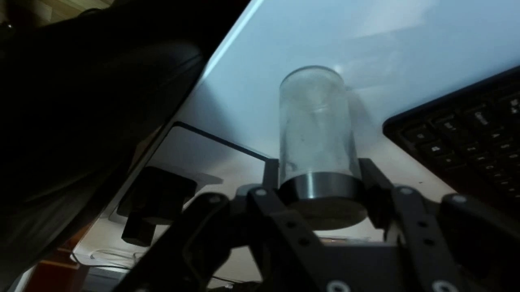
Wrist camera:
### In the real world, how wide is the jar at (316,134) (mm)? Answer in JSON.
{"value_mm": 41}

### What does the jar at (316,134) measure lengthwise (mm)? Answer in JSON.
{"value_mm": 101}

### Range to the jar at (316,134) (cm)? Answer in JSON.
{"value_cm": 15.6}

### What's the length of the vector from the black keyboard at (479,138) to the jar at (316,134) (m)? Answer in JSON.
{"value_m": 0.140}

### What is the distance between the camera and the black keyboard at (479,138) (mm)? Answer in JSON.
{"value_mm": 214}

